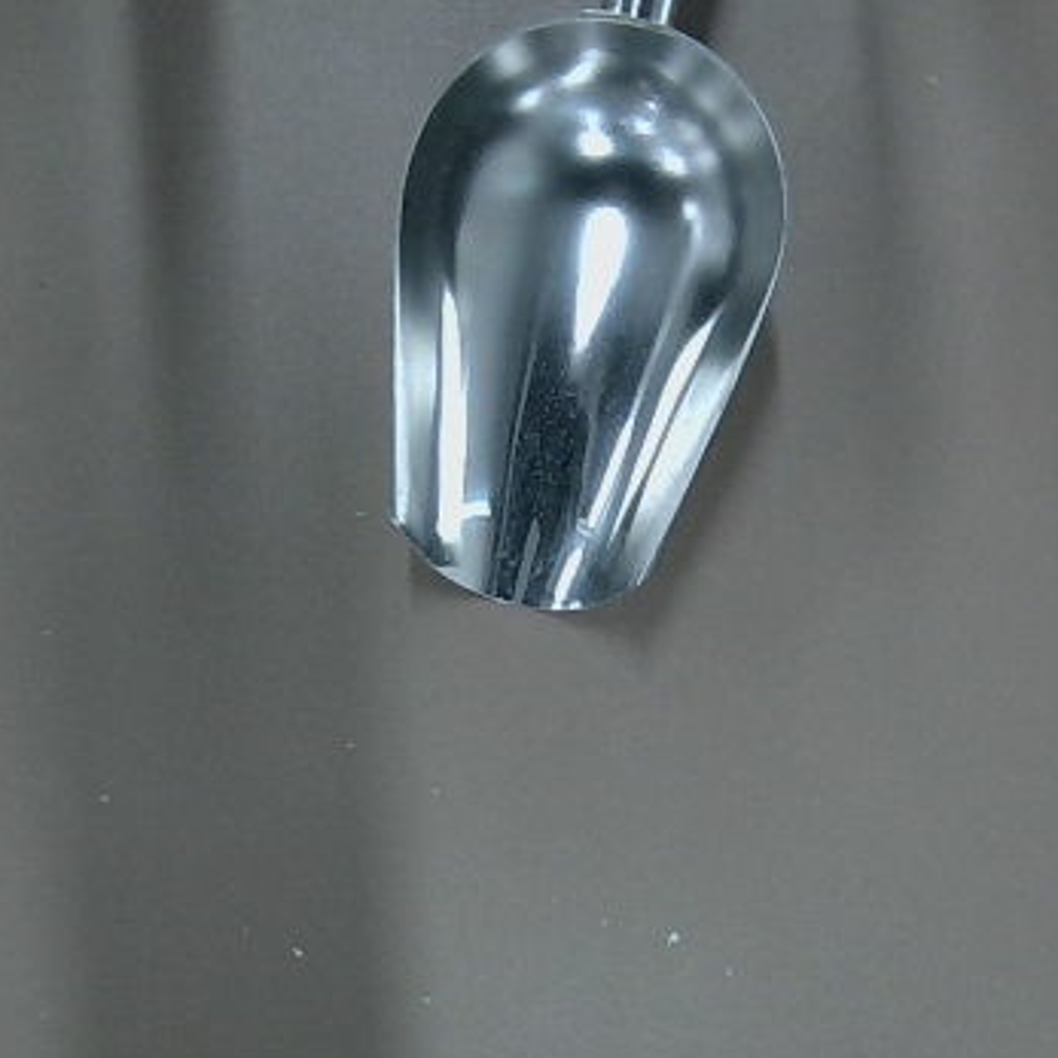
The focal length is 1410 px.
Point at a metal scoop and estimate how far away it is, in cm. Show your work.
Pixel: (589, 260)
Edge pixels: (402, 253), (773, 279)
Size in pixels = √((773 − 402)² + (279 − 253)²) = 372 px
True size ≈ 9.1 cm
Depth = focal length × true size ÷ size in pixels = 1410 × 9.1 ÷ 372 = 34.5 cm
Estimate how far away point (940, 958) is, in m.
0.373
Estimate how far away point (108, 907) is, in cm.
37.9
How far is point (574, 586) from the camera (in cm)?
36.0
